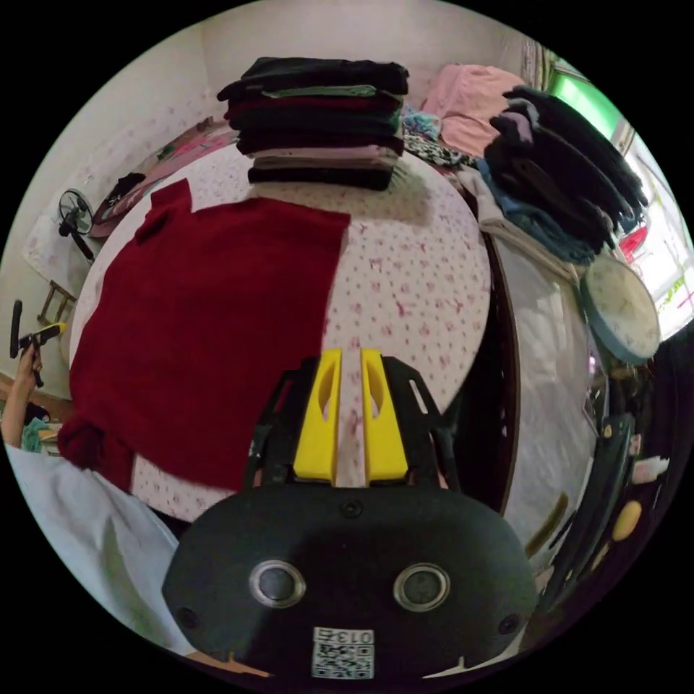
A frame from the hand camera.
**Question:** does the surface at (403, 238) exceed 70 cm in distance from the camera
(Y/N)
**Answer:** N

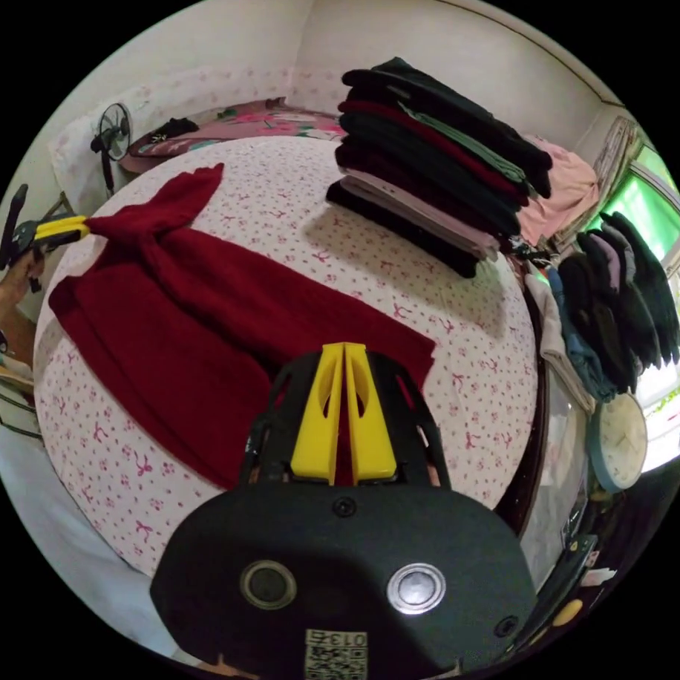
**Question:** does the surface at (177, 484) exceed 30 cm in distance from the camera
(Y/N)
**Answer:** N

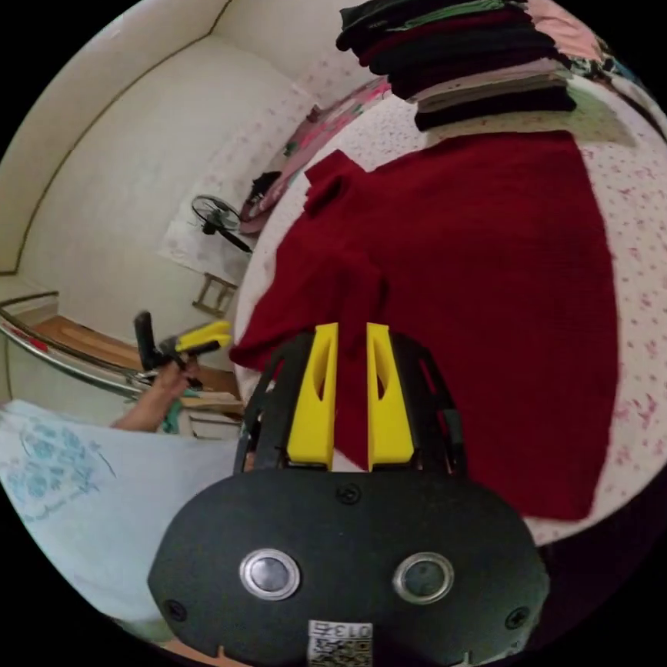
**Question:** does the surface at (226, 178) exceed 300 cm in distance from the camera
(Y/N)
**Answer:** N

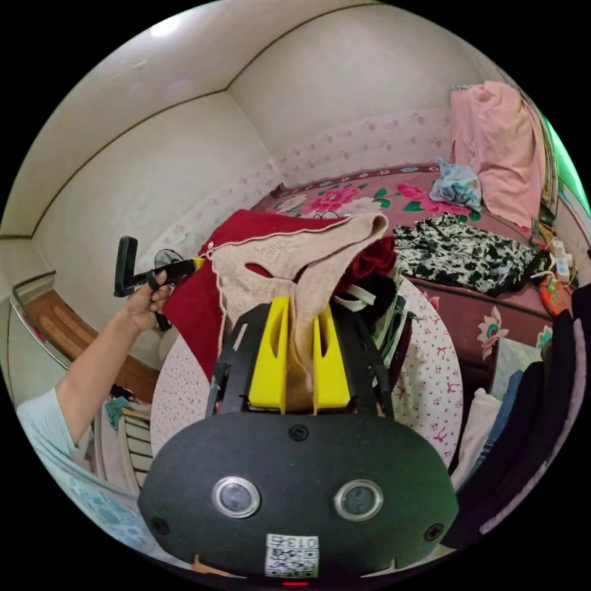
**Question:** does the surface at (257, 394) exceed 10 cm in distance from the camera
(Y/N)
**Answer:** N

